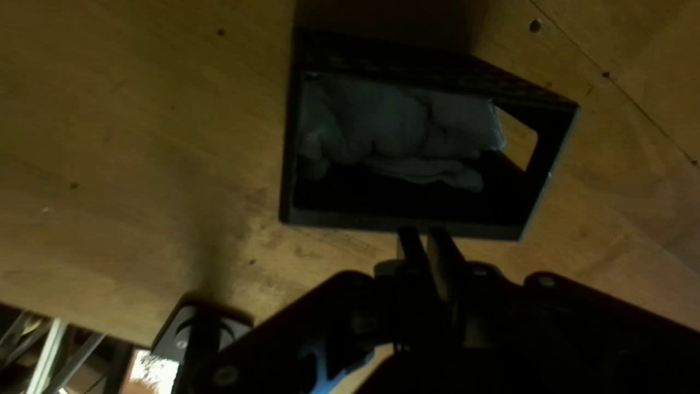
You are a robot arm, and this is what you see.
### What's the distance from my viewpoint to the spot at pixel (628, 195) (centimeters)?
38.6 cm.

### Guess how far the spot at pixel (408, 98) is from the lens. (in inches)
10.1 in.

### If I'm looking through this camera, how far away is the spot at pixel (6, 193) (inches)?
12.3 in.

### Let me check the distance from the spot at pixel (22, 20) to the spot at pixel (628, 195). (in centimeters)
50.5 cm.

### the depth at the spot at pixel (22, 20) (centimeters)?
25.5 cm.

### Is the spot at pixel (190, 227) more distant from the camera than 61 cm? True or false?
False.

